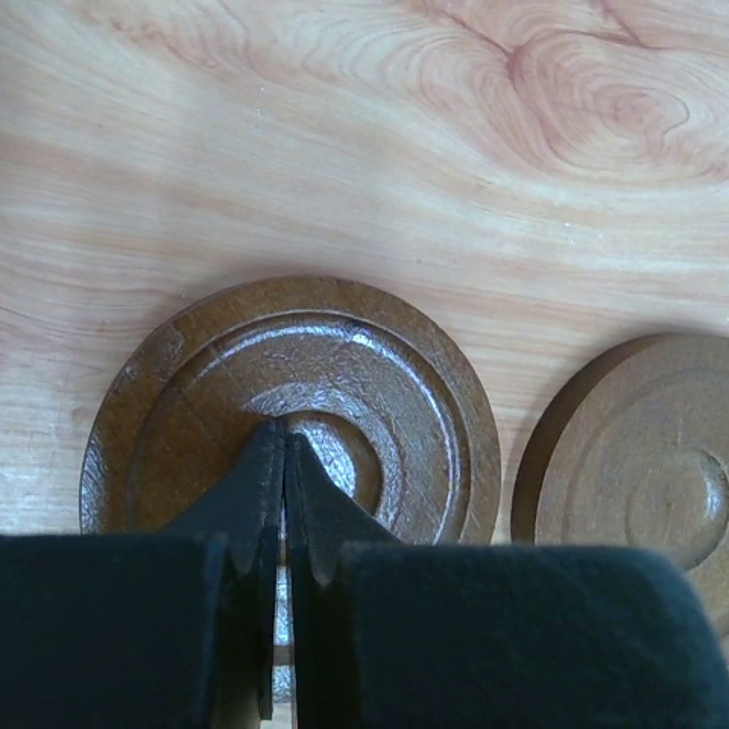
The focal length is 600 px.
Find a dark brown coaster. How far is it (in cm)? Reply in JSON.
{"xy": [334, 356], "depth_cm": 14.6}
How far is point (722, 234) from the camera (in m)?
0.185
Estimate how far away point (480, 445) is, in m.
0.157
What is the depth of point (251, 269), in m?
0.151
